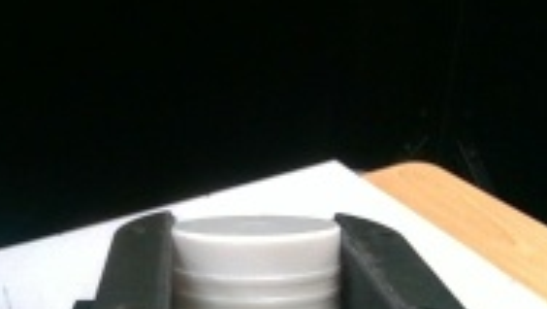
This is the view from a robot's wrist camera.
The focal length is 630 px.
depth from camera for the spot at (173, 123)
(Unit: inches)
34.1 in
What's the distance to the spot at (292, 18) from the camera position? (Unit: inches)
37.3 in
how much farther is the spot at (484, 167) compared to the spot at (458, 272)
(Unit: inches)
36.3 in
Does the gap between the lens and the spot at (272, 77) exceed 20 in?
yes
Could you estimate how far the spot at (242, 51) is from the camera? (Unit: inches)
35.6 in
